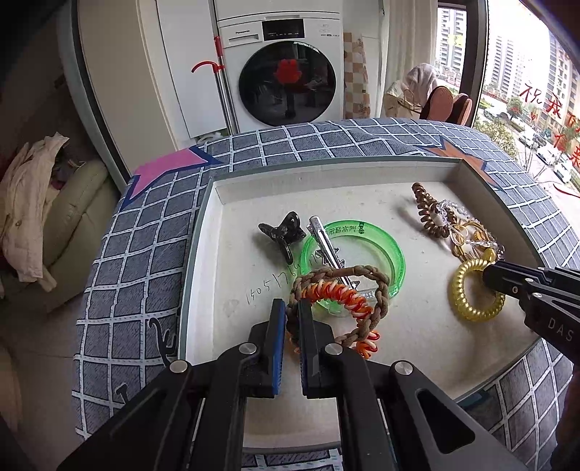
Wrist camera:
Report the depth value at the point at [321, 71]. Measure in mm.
The point at [321, 71] sits about 861 millimeters away.
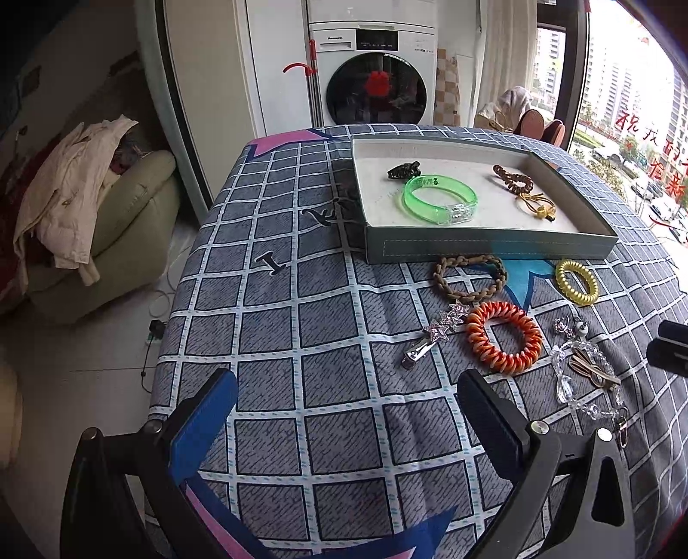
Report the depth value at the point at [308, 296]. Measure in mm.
The point at [308, 296] sits about 186 millimeters away.
